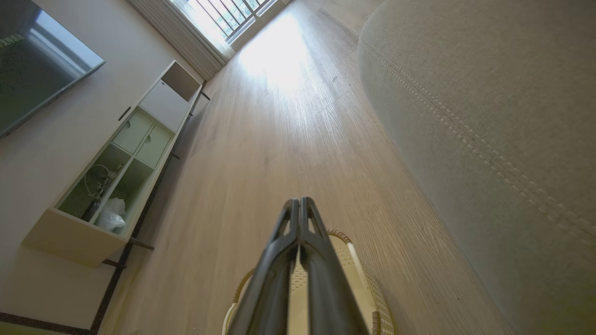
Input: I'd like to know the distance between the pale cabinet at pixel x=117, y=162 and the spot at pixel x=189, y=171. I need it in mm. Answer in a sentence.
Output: As the crow flies, the pale cabinet at pixel x=117, y=162 to the spot at pixel x=189, y=171 is 407mm.
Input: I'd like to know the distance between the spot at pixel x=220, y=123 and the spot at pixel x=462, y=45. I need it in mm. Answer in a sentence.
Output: As the crow flies, the spot at pixel x=220, y=123 to the spot at pixel x=462, y=45 is 1701mm.
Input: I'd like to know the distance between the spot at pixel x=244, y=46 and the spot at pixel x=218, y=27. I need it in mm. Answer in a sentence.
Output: As the crow flies, the spot at pixel x=244, y=46 to the spot at pixel x=218, y=27 is 372mm.
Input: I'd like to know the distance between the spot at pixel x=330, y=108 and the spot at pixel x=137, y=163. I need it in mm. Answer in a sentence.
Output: As the crow flies, the spot at pixel x=330, y=108 to the spot at pixel x=137, y=163 is 1191mm.
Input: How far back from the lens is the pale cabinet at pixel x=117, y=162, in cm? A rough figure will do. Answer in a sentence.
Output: The distance between the lens and the pale cabinet at pixel x=117, y=162 is 134cm.
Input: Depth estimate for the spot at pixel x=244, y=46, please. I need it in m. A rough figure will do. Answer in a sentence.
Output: Measured from the camera, the spot at pixel x=244, y=46 is 3.03m away.
